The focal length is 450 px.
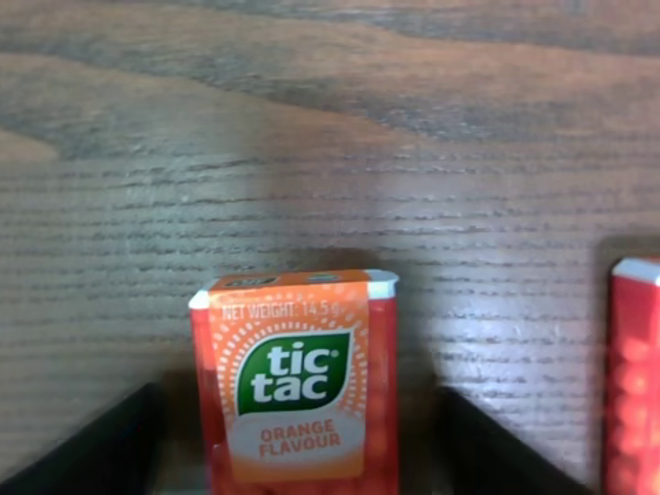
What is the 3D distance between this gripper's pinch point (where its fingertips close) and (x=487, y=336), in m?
0.047

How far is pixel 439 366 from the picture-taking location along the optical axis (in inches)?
4.03

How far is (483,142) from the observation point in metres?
0.099

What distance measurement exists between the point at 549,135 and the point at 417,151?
2.8 centimetres

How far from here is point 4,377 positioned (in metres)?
0.095

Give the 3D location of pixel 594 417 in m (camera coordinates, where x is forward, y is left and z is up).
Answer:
(0.106, -0.060, -0.039)

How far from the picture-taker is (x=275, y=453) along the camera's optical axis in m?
0.082

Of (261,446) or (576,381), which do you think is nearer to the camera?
(261,446)

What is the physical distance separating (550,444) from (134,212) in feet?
0.354

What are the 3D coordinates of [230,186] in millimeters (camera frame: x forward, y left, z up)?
(95, 22, 13)

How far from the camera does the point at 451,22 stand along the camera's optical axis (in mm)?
96

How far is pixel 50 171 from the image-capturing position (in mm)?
92

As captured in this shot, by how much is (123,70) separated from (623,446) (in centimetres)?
13.4

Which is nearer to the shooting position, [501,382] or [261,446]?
[261,446]

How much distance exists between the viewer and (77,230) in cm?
9.4

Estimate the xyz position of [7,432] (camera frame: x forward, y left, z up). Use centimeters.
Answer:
(9.6, 7.5, -4.3)

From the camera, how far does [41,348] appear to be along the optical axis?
95 mm

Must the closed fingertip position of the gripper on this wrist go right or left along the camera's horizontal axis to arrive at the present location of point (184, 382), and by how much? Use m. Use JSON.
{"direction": "left", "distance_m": 0.025}

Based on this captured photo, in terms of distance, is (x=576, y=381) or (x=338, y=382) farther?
(x=576, y=381)

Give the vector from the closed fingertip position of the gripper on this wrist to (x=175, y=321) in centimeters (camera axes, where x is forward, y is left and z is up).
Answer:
(0.1, 2.6, 2.0)

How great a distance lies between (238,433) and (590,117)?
0.319ft

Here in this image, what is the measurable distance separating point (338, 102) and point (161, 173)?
0.041 m

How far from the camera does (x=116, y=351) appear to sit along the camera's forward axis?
9.7cm

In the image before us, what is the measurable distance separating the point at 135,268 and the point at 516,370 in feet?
0.290
